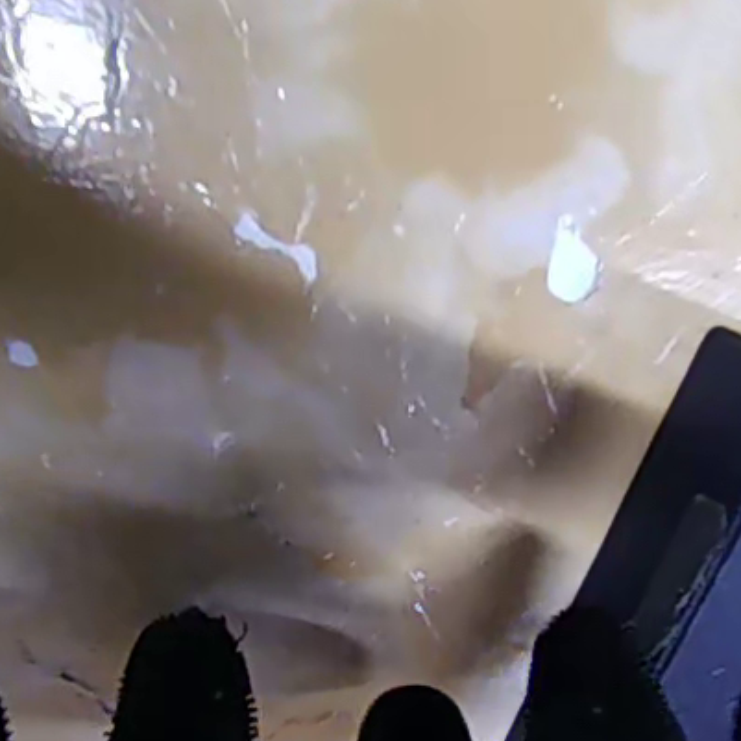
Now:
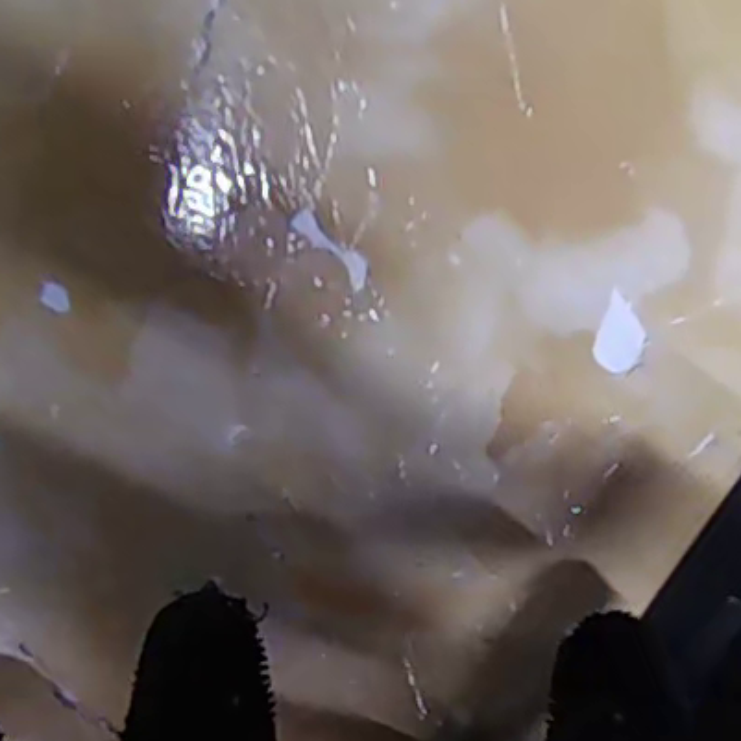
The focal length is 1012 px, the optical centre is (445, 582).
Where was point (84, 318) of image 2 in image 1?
[54, 368]
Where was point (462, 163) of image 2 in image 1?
[390, 134]
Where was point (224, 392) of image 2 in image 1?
[202, 405]
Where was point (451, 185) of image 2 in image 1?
[383, 158]
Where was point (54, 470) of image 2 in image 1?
[58, 512]
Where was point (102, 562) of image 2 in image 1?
[121, 584]
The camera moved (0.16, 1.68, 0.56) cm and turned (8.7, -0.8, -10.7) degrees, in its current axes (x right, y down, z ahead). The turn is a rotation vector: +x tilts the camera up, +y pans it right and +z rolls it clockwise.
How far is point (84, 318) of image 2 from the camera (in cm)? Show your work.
Match in image 1: (54, 368)
Lens distortion: small
Corrected for the turn = (54, 368) rotated by (-8.7, 0.8, 10.7) degrees = (111, 460)
Disparity in y = 460 − 318 = 142 px
Pixels from centre = 460 − 582 = -122 px
Depth = (focal length × move down − pixels from centre × move ahead) / disparity = (1012 × 1.68 − (-122) × 0.56) / 142 = (1700.16 − (-68.32)) / 142 = 1768.48 / 142 = 12.5 cm
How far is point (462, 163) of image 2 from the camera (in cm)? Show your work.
Match in image 1: (390, 134)
Lens distortion: small
Corrected for the turn = (390, 134) rotated by (-8.7, 0.8, 10.7) degrees = (472, 306)
Disparity in y = 306 − 163 = 143 px
Pixels from centre = 306 − 582 = -276 px
Depth = (focal length × move down − pixels from centre × move ahead) / disparity = (1012 × 1.68 − (-276) × 0.56) / 143 = (1700.16 − (-154.56)) / 143 = 1854.72 / 143 = 13.0 cm
